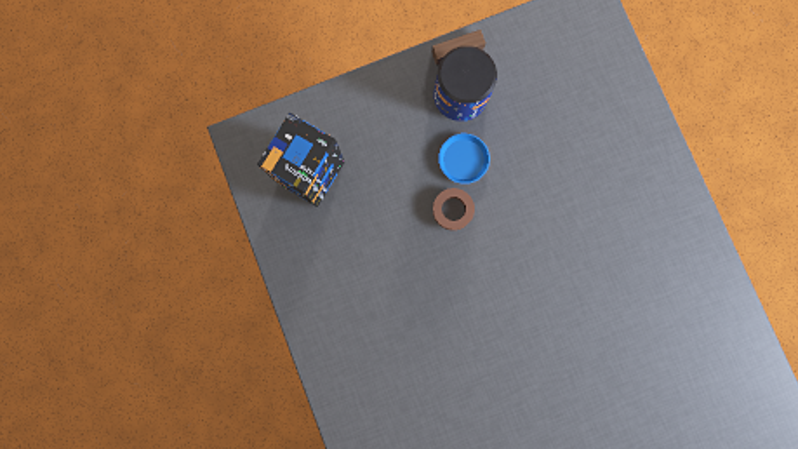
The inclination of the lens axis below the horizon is 85 deg.
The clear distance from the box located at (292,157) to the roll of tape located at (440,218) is 132 millimetres.
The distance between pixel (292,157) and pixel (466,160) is 269 millimetres.
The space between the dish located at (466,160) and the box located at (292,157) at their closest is 127 millimetres.
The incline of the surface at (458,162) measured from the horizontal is 0 deg.
